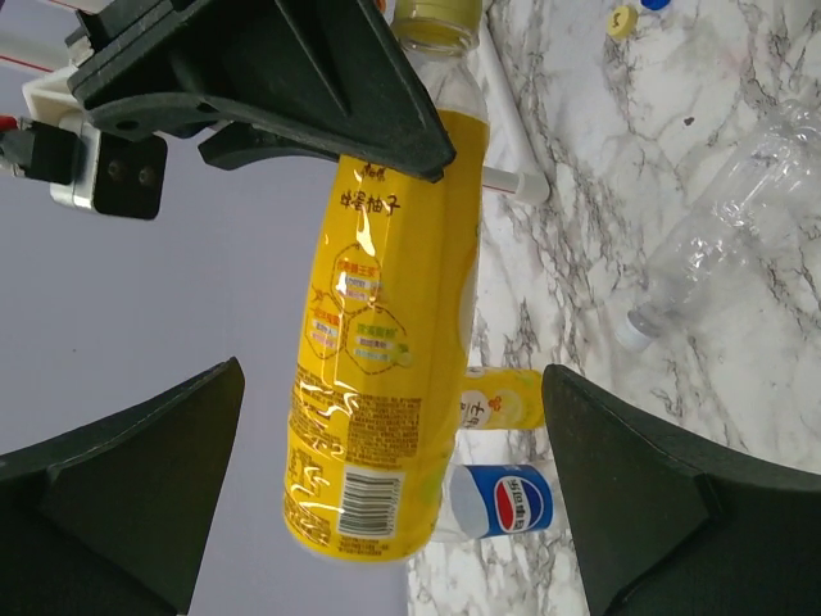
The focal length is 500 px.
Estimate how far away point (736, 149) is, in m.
0.407
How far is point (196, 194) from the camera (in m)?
0.813
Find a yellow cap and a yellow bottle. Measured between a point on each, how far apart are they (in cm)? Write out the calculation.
Yellow cap: at (429, 22), depth ≈ 16.3 cm
Yellow bottle: at (389, 307), depth ≈ 17.0 cm
Difference across the image ≈ 9.4 cm
Depth difference = 17.0 - 16.3 = 0.7 cm
Distance = √(difference across the image² + depth difference²) = √(9.4² + 0.7²) = 9.4 cm
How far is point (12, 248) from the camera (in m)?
0.672
